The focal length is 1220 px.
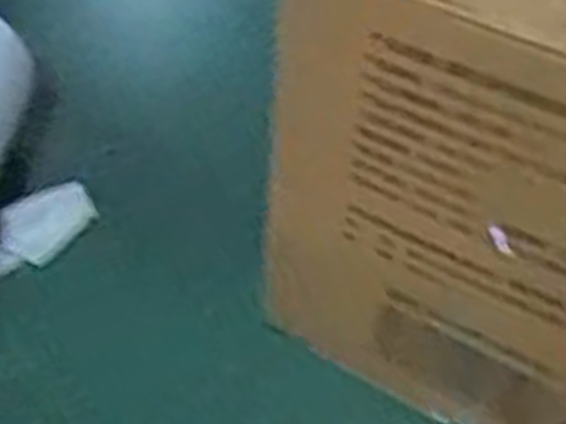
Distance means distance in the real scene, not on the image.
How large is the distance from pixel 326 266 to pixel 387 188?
91 mm

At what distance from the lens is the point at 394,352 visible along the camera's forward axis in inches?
35.36

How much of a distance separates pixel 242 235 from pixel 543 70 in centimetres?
46.7

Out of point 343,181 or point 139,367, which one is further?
point 139,367

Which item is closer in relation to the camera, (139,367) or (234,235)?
(139,367)

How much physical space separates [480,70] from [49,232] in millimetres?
455

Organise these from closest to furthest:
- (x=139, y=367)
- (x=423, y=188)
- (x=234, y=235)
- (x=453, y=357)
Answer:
(x=423, y=188), (x=453, y=357), (x=139, y=367), (x=234, y=235)

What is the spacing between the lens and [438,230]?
0.80m

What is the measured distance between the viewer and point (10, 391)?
0.92 metres

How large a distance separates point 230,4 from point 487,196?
46.79 inches

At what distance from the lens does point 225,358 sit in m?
0.99

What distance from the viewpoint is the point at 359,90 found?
76.1cm

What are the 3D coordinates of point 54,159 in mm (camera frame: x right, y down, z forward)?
(-201, -46, 1062)

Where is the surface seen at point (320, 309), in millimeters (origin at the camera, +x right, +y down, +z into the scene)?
(27, 71, 899)

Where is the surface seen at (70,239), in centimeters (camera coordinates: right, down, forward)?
(-18.2, 2.3, 103.4)

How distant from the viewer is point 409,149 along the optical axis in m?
0.77

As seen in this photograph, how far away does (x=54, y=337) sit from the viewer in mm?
965

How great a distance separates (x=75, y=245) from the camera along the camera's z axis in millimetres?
1035

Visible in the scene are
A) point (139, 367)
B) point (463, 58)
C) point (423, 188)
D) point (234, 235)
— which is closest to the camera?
point (463, 58)

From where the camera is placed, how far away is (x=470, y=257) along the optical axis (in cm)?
80.4

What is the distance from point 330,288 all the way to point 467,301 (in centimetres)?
10.0
